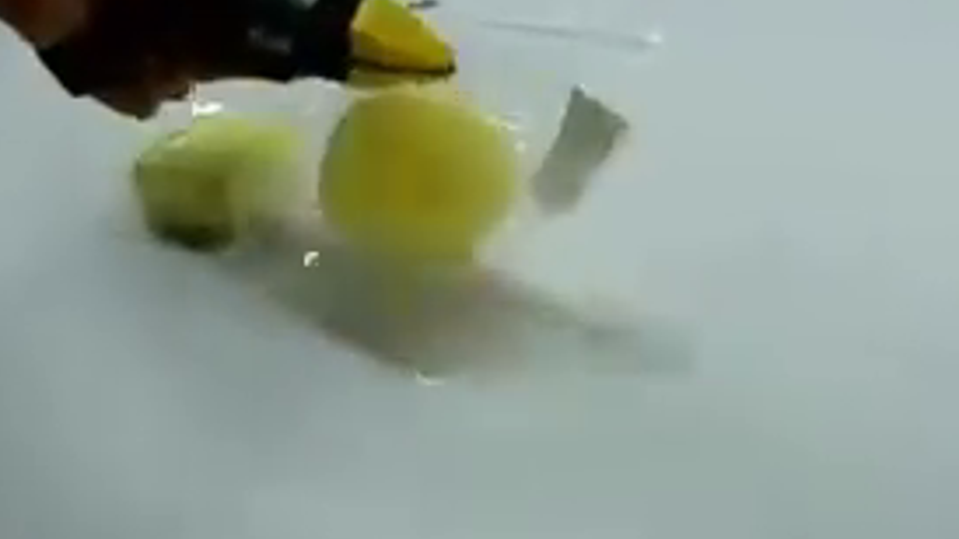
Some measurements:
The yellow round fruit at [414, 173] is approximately 8.6 cm in width.
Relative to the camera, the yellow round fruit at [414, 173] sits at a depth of 31.6 cm.
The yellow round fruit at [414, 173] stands 8.2 cm high.
